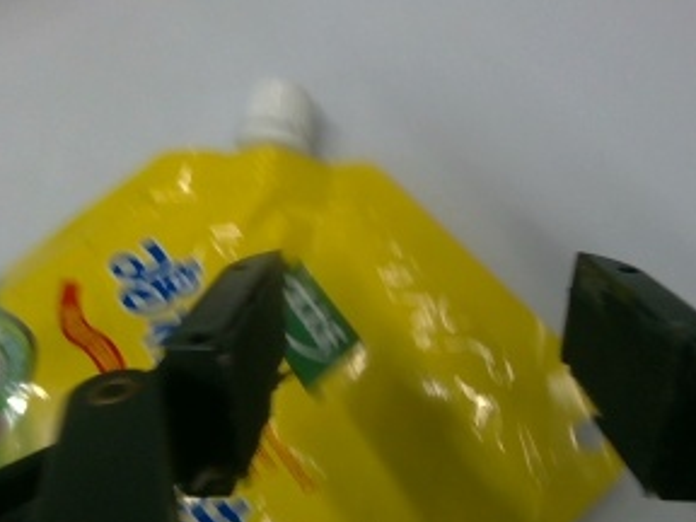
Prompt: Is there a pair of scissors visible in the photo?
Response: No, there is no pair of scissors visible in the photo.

Prompt: what depth is the spot at pixel 100,3 at
Reply in plain English.
Response: The camera is separated from the spot at pixel 100,3 by 20.6 cm.

Prompt: Camera distance of the pouch at 409,397? Reply in plain English.
Response: The distance between the camera and the pouch at 409,397 comes out to 12.8 cm.

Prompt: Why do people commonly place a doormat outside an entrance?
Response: People commonly place a doormat outside an entrance so that visitors can wipe dirt and moisture from their shoes.

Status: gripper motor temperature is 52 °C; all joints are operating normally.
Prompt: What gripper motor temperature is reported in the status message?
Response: The reported gripper motor temperature is 52 °C.

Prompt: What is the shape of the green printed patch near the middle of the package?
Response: The green printed patch is roughly rectangular.

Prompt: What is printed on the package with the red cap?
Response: The cap on the package is white rather than red, and the package bears blue lettering and coloured graphics.

Prompt: If I'm looking through this camera, how far away is the spot at pixel 426,395? Reply in plain English.
Response: Seen from the camera, the spot at pixel 426,395 lies at a depth of 12.8 cm.

